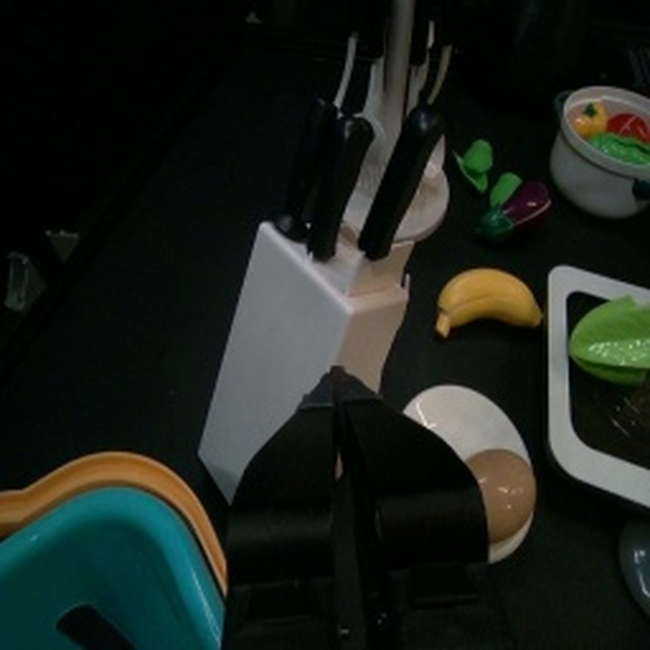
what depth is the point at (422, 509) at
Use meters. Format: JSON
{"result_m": 0.072}
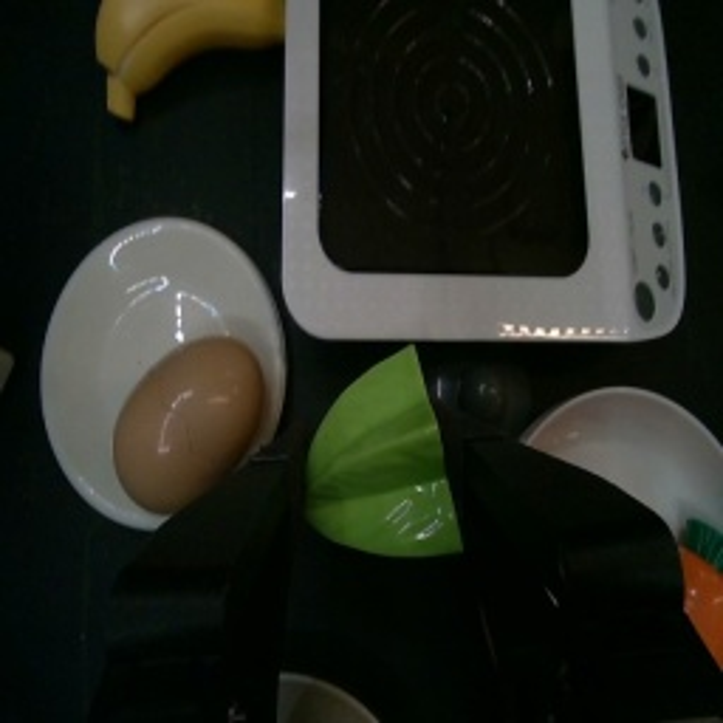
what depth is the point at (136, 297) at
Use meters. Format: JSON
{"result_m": 0.192}
